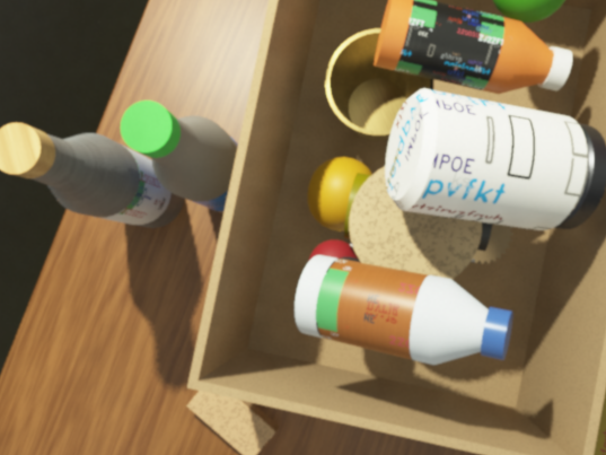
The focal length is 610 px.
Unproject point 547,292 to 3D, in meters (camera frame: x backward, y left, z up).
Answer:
(-0.514, -0.208, -0.056)

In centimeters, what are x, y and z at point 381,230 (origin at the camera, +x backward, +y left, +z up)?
(-44.5, -5.8, -0.3)

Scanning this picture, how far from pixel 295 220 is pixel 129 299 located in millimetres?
175

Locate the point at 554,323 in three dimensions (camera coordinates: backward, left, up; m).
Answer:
(-0.480, -0.200, -0.076)

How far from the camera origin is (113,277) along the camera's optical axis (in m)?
0.59

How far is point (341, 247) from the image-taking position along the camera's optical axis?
19.22 inches

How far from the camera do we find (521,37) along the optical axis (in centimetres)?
43.3

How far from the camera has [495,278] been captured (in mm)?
549

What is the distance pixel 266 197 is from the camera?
1.689 ft

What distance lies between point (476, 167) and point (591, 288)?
5.34 inches

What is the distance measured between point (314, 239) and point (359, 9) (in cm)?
22.1

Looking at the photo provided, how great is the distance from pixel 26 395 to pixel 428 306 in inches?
16.62

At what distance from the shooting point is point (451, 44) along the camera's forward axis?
432 millimetres

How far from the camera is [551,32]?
0.56 meters

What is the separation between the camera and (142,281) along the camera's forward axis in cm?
58.6

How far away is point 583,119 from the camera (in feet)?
1.68
